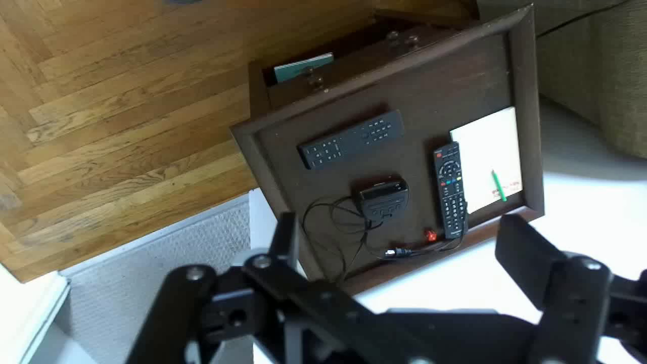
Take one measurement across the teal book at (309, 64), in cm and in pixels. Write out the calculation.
True size ≈ 16.0 cm
Edges: (275, 75), (333, 58)
Apparent size = √((333 − 275)² + (75 − 58)²) = 60 px
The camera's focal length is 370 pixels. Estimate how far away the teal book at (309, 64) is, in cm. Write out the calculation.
Depth = focal length × true size ÷ apparent size = 370 × 16.0 ÷ 60 = 98.7 cm
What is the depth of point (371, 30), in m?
1.04
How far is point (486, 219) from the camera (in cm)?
77.7
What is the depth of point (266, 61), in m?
1.19
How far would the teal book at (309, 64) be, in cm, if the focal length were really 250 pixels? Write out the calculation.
Depth = focal length × true size ÷ apparent size = 250 × 16.0 ÷ 60 = 66.7 cm
